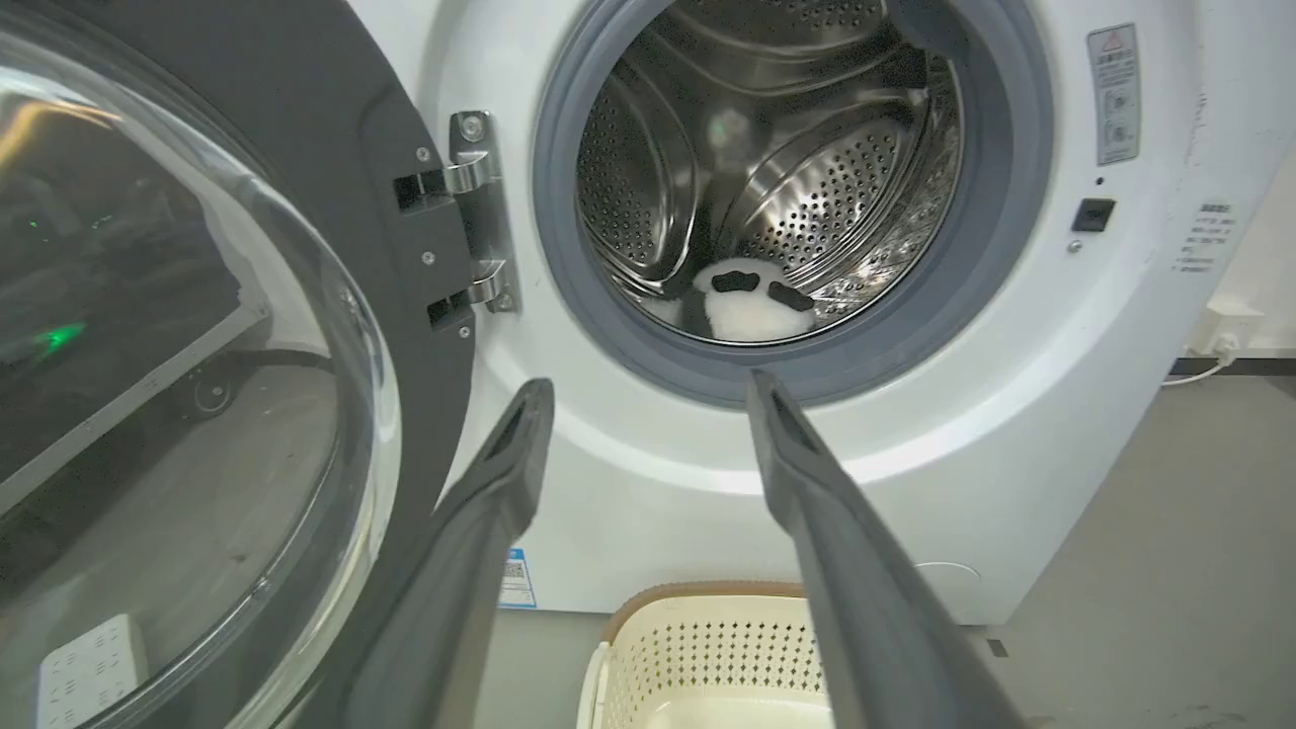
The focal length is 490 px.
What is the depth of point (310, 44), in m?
0.21
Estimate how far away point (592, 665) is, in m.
0.39
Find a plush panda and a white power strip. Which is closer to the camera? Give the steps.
Plush panda: at (740, 302), depth ≈ 53.8 cm
White power strip: at (105, 679), depth ≈ 22.0 cm
Compare the depths: 22.0 < 53.8
Answer: white power strip
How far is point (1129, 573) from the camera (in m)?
0.61
